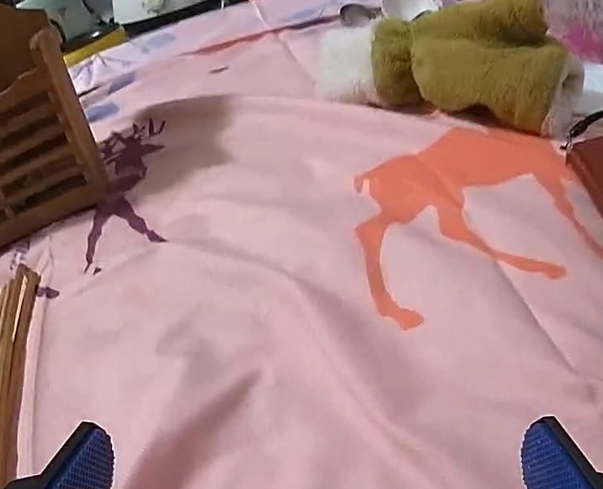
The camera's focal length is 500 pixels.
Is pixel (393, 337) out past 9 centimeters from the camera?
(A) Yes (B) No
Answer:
(A) Yes
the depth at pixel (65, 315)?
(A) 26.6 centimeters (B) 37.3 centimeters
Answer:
(A) 26.6 centimeters
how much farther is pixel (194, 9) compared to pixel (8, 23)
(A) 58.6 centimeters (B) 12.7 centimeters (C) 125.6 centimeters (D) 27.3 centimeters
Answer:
(A) 58.6 centimeters
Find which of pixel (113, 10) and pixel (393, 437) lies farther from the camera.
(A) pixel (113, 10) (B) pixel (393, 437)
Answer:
(A) pixel (113, 10)
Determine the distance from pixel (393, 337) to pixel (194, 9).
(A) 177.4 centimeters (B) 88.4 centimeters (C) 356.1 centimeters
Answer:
(B) 88.4 centimeters
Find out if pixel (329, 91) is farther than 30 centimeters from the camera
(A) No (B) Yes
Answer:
(B) Yes
